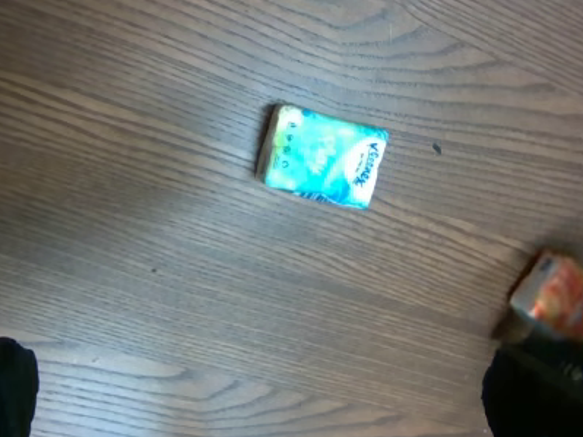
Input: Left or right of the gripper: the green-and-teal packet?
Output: right
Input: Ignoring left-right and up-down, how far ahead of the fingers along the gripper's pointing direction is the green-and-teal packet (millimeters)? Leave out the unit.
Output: 210
